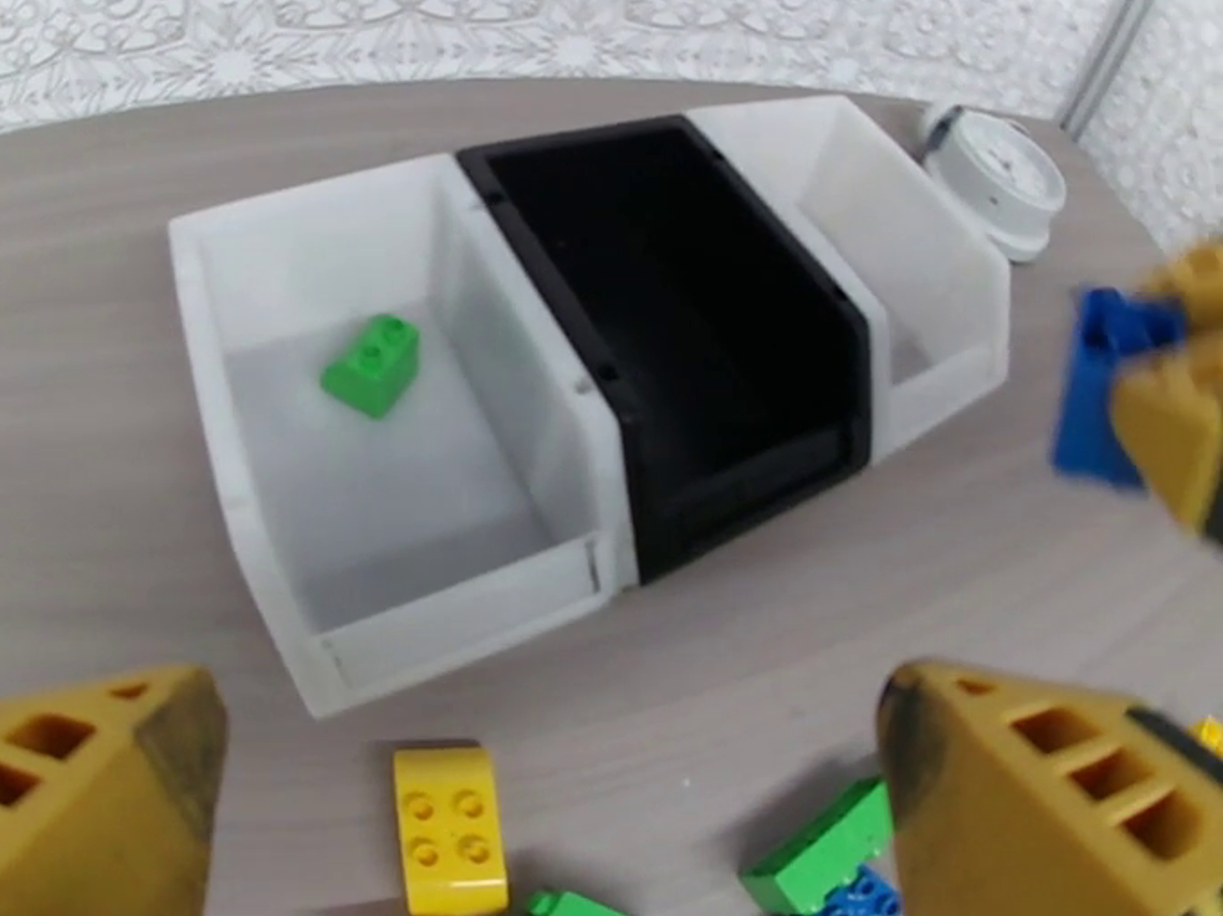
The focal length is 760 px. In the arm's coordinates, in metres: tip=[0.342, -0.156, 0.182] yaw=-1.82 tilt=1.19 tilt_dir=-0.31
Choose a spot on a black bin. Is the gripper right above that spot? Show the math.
Black bin: pixel (724, 350)
Where the gripper would land: (468, 814)
Gap right in the image ≈ 0.114 m
Gap up in the image ≈ 0.214 m
Image right, in the arm's axes = (cos(yaw), sin(yaw)) = (cos(-1.82), sin(-1.82)) = (-0.247, -0.969)
Image up, in the arm's axes = (-sin(yaw), cos(yaw)) = (0.969, -0.247)
Move = gap right × image right + gap up × image up = 0.114 × (-0.247, -0.969) + 0.214 × (0.969, -0.247) = (0.179, -0.163) m
Target = tip + move = (0.342, -0.156) + (0.179, -0.163) = (0.521, -0.319) m
Length of the move = √(0.179² + (-0.163)²) = 0.242 m
Lined up (within 0.02 m)? 0.242 ≥ 0.02, so no
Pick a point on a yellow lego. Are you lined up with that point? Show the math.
Yellow lego: pixel (448, 826)
Where the gripper would land: (468, 814)
Gap right in the image ≈ -0.006 m
Gap up in the image ≈ -0.004 m
Image right, in the arm's axes = (cos(yaw), sin(yaw)) = (cos(-1.82), sin(-1.82)) = (-0.247, -0.969)
Image up, in the arm's axes = (-sin(yaw), cos(yaw)) = (0.969, -0.247)
Move = gap right × image right + gap up × image up = -0.006 × (-0.247, -0.969) + (-0.004) × (0.969, -0.247) = (-0.002, 0.007) m
Target = tip + move = (0.342, -0.156) + (-0.002, 0.007) = (0.340, -0.149) m
Length of the move = √((-0.002)² + 0.007²) = 0.007 m
Lined up (within 0.02 m)? 0.007 < 0.02, so yes
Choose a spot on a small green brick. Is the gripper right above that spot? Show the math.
Small green brick: pixel (374, 372)
Where the gripper would land: (468, 814)
Gap right in the image ≈ -0.046 m
Gap up in the image ≈ 0.165 m
Image right, in the arm's axes = (cos(yaw), sin(yaw)) = (cos(-1.82), sin(-1.82)) = (-0.247, -0.969)
Image up, in the arm's axes = (-sin(yaw), cos(yaw)) = (0.969, -0.247)
Move = gap right × image right + gap up × image up = -0.046 × (-0.247, -0.969) + 0.165 × (0.969, -0.247) = (0.171, 0.004) m
Target = tip + move = (0.342, -0.156) + (0.171, 0.004) = (0.513, -0.152) m
Length of the move = √(0.171² + 0.004²) = 0.171 m
Lined up (within 0.02 m)? 0.171 ≥ 0.02, so no
